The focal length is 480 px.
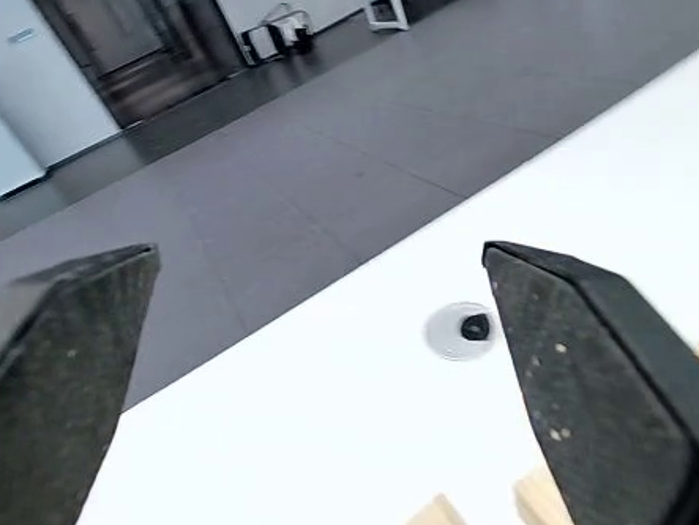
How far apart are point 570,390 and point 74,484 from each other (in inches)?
2.86

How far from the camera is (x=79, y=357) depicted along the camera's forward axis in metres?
0.070

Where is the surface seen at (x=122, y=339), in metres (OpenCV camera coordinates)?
(-0.038, 0.013, 0.082)

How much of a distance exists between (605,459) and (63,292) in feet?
0.250

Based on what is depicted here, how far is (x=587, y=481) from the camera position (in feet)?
0.221

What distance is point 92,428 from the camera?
0.074 m

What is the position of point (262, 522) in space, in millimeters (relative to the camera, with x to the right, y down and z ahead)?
(-57, 172, 323)

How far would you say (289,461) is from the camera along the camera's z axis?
356mm

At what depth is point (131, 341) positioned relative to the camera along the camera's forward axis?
86mm

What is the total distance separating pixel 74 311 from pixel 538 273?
0.069 meters

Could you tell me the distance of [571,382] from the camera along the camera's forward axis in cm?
6.8

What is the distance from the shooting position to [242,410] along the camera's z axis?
0.415 m

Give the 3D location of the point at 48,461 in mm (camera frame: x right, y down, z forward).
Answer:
(-40, 27, 65)

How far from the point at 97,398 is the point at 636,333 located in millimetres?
76

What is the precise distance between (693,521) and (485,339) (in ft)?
1.112

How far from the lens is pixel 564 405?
0.072m

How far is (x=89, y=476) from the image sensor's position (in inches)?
2.92
